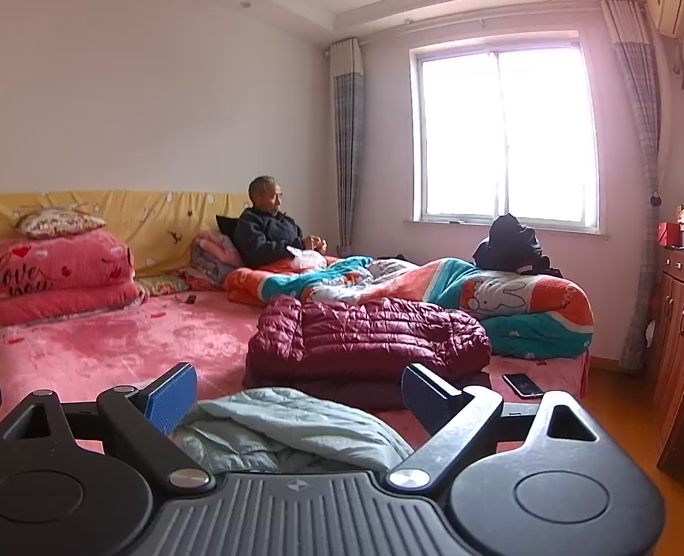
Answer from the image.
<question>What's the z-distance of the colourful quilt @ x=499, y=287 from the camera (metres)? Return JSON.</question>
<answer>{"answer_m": 0.982}</answer>
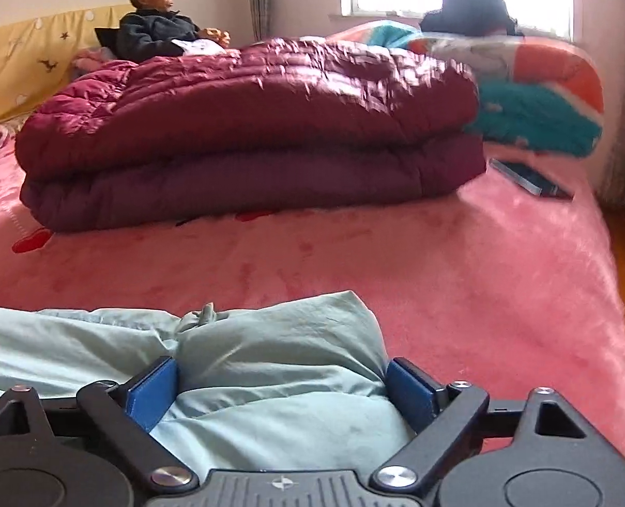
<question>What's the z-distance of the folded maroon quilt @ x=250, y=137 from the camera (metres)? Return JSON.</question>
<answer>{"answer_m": 0.362}</answer>
